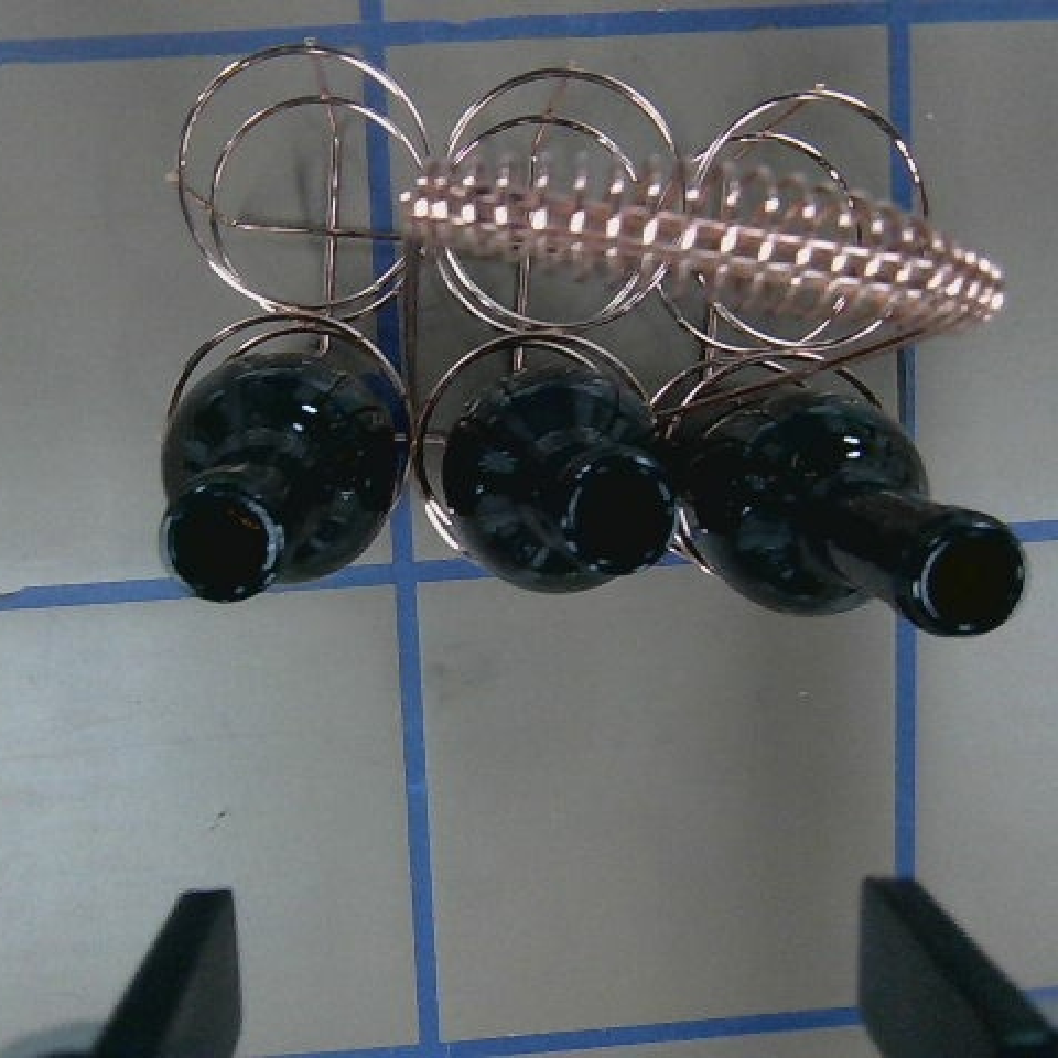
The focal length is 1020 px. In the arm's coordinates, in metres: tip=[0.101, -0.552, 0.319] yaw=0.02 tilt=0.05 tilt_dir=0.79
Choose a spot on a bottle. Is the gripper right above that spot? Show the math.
Bottle: at (801, 486)
Going straight down, the gripper lands at: (468, 617)
Gap right in the picture ≈ 0.092 m
Gap up in the picture ≈ 0.062 m
Picture right, in the arm's axes = (cos(yaw), sin(yaw)) = (cos(0.02), sin(0.02)) = (1.000, 0.020)
Picture up, in the arm's axes = (-sin(yaw), cos(yaw)) = (-0.020, 1.000)
Move = gap right × picture right + gap up × picture up = 0.092 × (1.000, 0.020) + 0.062 × (-0.020, 1.000) = (0.091, 0.064) m
Target = tip + move = (0.101, -0.552) + (0.091, 0.064) = (0.192, -0.488) m
Distance to move = √(0.091² + 0.064²) = 0.111 m
Lined up (within 0.02 m)? 0.111 ≥ 0.02, so no
